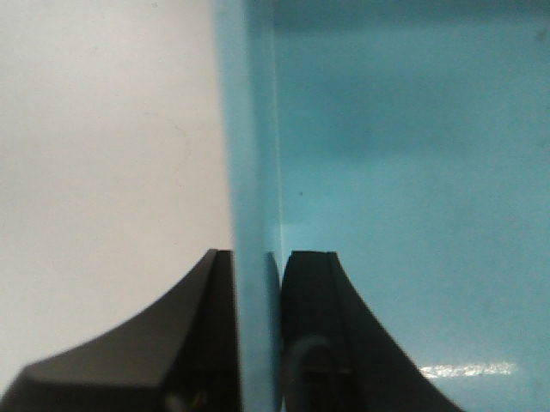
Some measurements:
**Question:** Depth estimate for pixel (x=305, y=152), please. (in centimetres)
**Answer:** ~19.0 centimetres

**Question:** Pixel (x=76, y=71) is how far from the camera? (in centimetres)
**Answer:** ~24.3 centimetres

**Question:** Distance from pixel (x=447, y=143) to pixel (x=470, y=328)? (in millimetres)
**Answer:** ~81 millimetres

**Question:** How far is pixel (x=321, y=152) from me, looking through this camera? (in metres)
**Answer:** ~0.188 metres

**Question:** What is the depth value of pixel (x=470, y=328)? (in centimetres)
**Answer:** ~18.5 centimetres

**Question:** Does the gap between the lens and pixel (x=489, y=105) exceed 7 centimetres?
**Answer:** Yes

